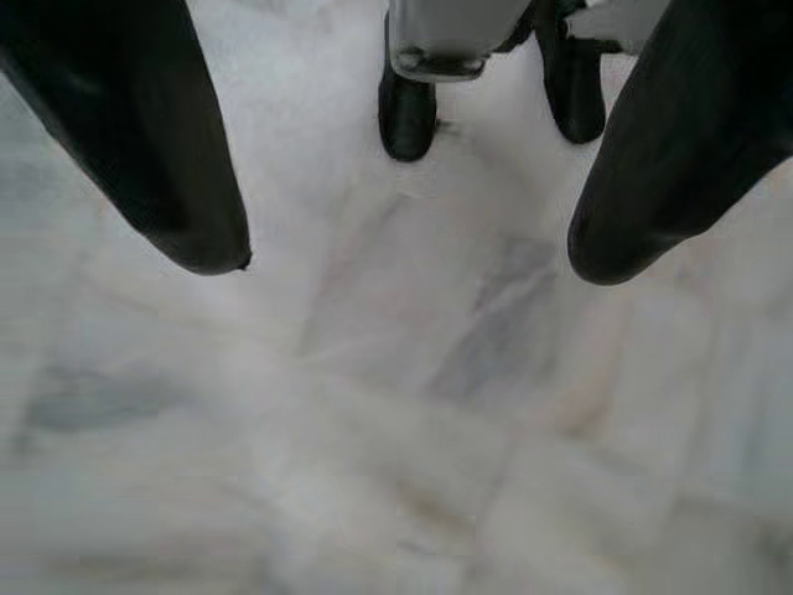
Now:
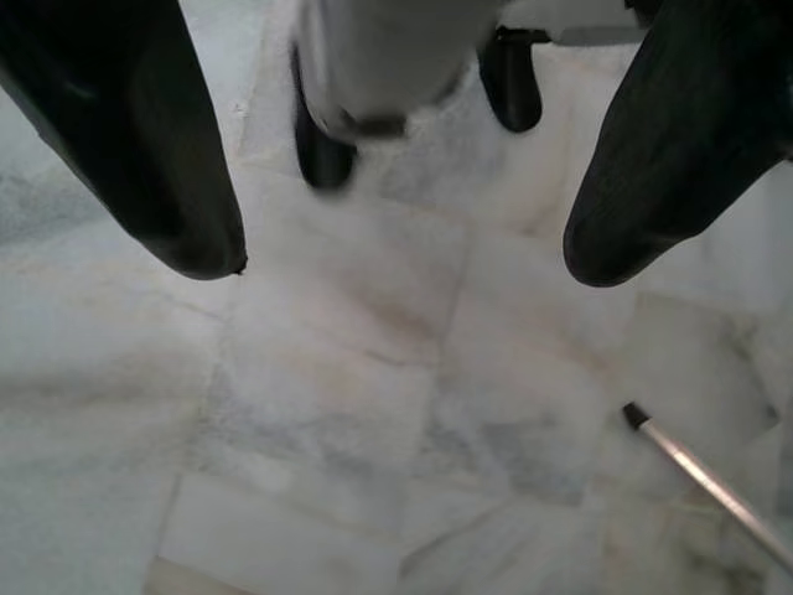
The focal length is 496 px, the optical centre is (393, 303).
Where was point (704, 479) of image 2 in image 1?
out of view
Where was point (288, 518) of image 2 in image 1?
out of view
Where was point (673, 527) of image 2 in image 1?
out of view
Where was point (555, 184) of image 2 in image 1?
[593, 370]
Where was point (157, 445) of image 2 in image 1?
out of view
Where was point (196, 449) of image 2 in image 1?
out of view
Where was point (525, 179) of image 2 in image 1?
[564, 364]
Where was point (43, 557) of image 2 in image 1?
out of view
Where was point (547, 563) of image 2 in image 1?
out of view
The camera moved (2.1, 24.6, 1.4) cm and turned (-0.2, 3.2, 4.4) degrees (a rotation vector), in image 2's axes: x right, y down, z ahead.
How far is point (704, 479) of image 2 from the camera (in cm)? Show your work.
Match in image 1: out of view, so can't triangulate
Depth by eye ≈ 82.7 cm
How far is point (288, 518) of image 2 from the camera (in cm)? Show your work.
Match in image 1: out of view, so can't triangulate
Depth by eye ≈ 65.0 cm
